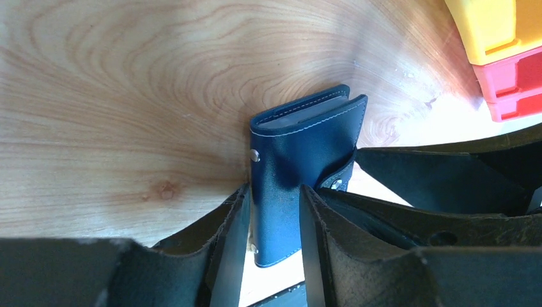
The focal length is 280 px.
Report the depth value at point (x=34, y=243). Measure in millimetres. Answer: approx. 33 mm
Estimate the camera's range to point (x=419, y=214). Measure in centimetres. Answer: approx. 11.4 cm
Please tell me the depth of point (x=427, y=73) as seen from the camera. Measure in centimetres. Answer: approx. 23.3 cm
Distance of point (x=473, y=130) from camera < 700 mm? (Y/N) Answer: Y
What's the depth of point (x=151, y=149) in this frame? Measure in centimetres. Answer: approx. 10.5 cm
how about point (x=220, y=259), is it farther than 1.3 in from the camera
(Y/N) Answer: Y
